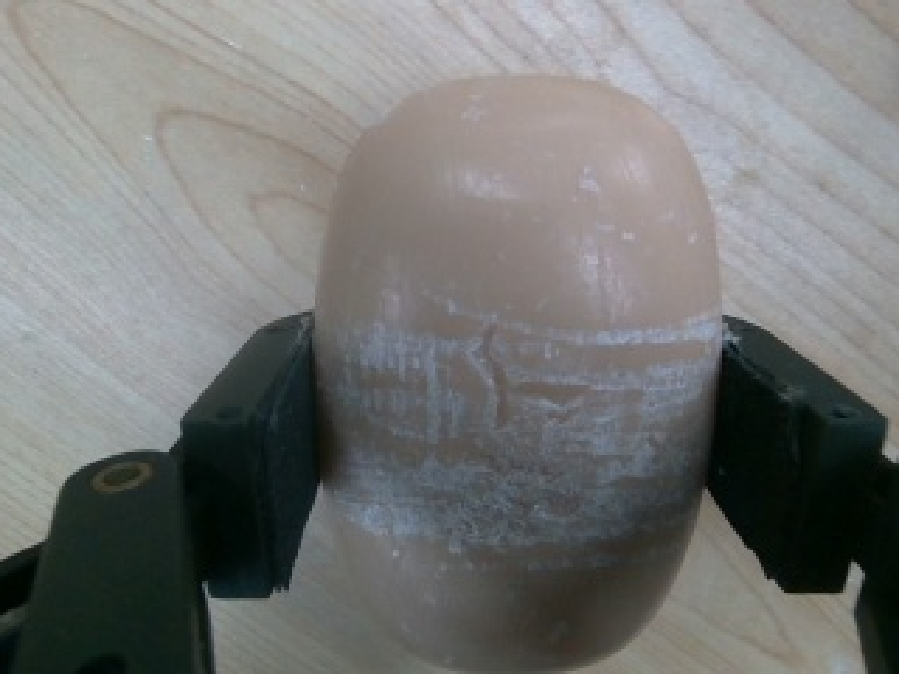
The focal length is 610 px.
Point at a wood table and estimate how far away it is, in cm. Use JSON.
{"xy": [46, 212], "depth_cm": 11.5}
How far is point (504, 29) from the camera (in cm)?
10.6
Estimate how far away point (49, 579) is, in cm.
5.3
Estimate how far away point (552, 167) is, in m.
0.070
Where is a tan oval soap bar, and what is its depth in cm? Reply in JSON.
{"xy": [515, 324], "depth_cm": 7.1}
